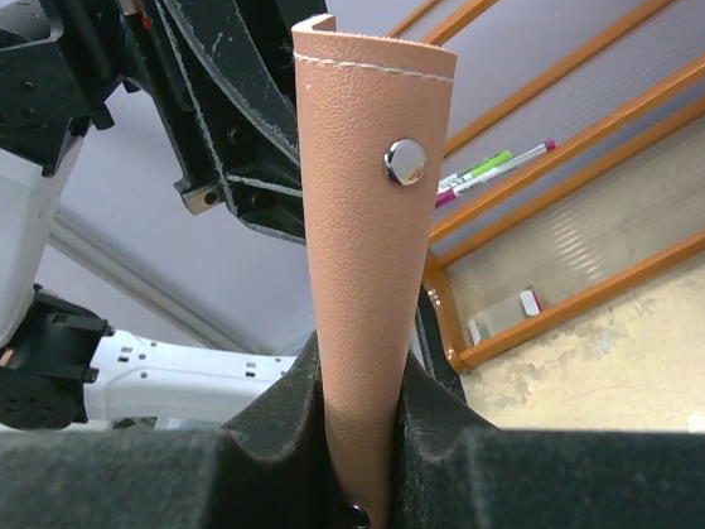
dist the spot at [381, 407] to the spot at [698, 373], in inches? roughly 16.4 inches
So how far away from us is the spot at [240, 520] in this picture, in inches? roughly 1.7 inches
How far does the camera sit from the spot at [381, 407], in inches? roughly 3.5 inches
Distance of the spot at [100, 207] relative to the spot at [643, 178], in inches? roughly 26.2 inches
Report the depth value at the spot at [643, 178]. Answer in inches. roughly 21.5 inches
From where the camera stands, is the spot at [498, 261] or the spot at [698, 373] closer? the spot at [698, 373]
